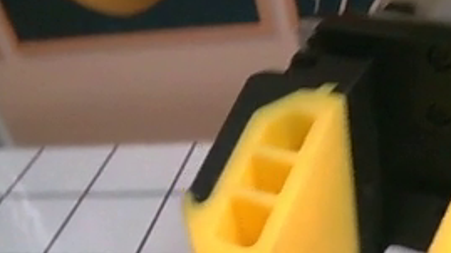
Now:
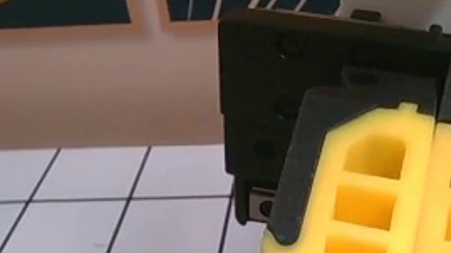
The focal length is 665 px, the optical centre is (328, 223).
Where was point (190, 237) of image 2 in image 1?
hidden
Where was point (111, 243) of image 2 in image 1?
hidden
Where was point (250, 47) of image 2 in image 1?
moved
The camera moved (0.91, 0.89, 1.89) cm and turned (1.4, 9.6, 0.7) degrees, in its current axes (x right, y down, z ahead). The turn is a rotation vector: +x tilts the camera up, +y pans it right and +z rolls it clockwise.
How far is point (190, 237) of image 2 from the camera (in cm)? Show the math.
Match in image 1: hidden, so can't triangulate
Depth ~ 59.2 cm
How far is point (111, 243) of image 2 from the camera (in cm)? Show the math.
Match in image 1: hidden, so can't triangulate
Depth ~ 59.0 cm
